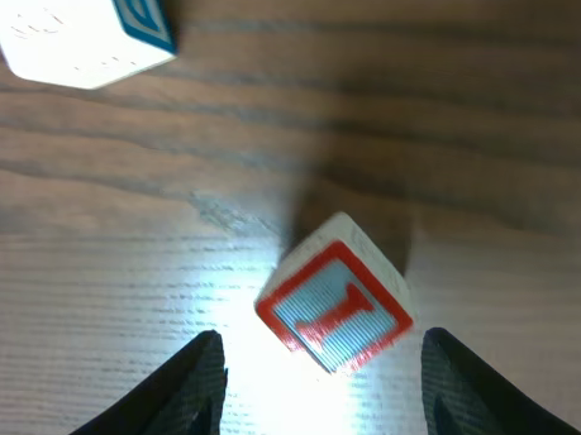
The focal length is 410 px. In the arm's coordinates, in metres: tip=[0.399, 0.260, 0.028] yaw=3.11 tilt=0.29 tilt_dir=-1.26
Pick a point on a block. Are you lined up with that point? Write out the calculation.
Block: pixel (84, 36)
Where the gripper would land: (318, 353)
Offset right in the image ≈ -0.056 m
Offset up in the image ≈ 0.074 m
Image right, in the arm's axes = (cos(yaw), sin(yaw)) = (cos(3.11), sin(3.11)) = (-1.000, 0.032)
Image up, in the arm's axes = (-sin(yaw), cos(yaw)) = (-0.032, -1.000)
Move = offset right · image right + offset up · image up = -0.056 · (-1.000, 0.032) + 0.074 · (-0.032, -1.000) = (0.054, -0.076) m
New position = tip + move = (0.399, 0.260) + (0.054, -0.076) = (0.453, 0.184) m
Distance to move = √(0.054² + (-0.076)²) = 0.093 m
Lined up (within 0.02 m)? 0.093 ≥ 0.02, so no
